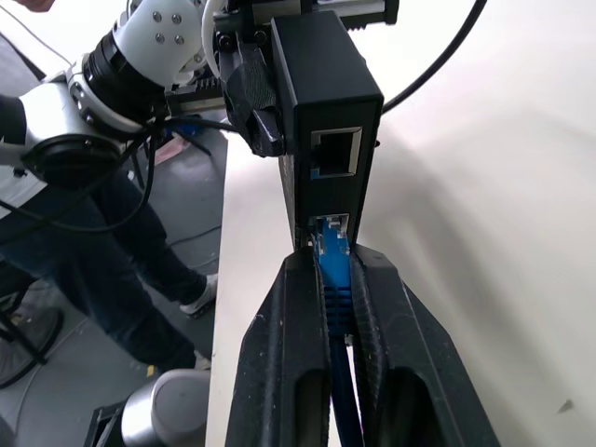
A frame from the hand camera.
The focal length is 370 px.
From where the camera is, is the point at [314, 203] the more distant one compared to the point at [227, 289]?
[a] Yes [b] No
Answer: [b]
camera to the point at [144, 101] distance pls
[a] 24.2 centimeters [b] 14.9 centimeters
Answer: [a]
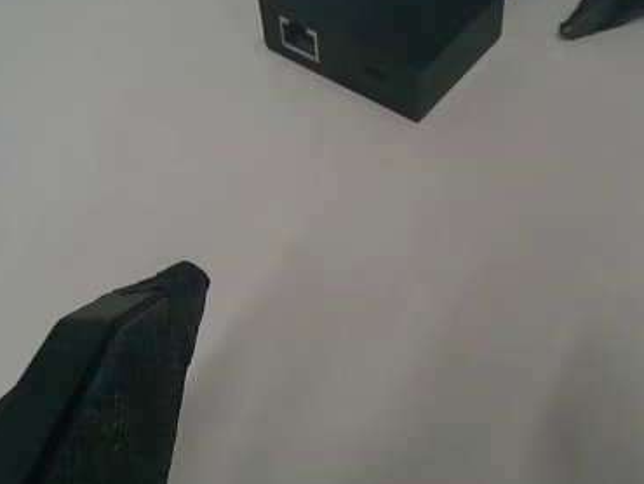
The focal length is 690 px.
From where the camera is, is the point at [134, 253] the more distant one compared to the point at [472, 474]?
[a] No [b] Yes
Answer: [b]
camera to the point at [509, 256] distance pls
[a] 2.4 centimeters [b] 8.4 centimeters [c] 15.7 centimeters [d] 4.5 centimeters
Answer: [c]
